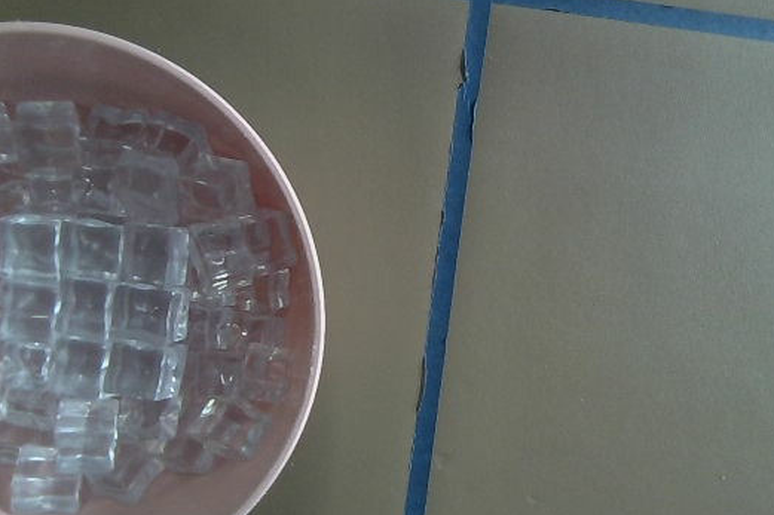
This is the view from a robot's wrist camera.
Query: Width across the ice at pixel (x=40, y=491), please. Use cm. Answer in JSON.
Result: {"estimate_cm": 2.7}
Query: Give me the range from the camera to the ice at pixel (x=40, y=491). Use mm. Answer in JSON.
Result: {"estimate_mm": 281}
